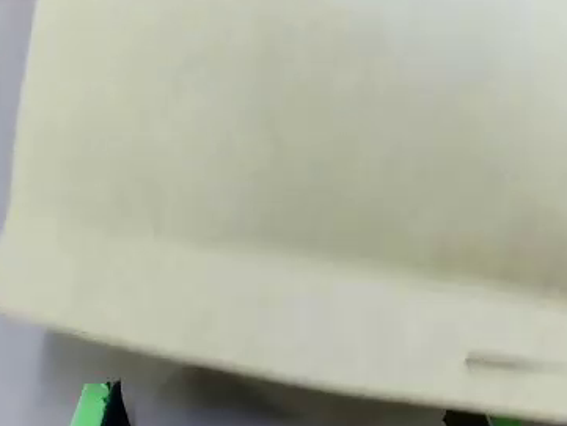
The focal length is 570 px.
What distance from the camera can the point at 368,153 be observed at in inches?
4.41

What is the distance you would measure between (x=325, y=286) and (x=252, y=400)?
59 millimetres

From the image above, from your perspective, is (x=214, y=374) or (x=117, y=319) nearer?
(x=117, y=319)

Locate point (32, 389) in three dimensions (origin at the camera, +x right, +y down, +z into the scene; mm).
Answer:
(-74, 51, 151)

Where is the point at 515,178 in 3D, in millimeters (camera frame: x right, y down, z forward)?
(47, -7, 110)

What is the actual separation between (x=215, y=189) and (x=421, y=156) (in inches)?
1.64

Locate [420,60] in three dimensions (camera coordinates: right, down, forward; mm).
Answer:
(28, -31, 112)

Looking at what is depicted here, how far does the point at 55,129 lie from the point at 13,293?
0.121ft

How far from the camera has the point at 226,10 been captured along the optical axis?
4.56 inches

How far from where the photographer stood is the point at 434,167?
11.1cm

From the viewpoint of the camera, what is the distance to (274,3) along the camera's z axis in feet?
0.377

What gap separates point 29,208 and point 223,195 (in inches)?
1.75

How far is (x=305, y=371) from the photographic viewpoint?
10.0cm

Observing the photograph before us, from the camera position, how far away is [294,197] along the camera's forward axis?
11.3 centimetres

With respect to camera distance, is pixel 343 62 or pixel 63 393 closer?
pixel 343 62

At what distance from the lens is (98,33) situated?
11.8 cm

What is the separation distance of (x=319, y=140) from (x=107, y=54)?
50 millimetres

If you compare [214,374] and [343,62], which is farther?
[214,374]

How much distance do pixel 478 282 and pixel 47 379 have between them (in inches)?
4.77

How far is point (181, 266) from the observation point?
4.37 inches

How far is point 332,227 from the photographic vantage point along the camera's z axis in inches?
4.42
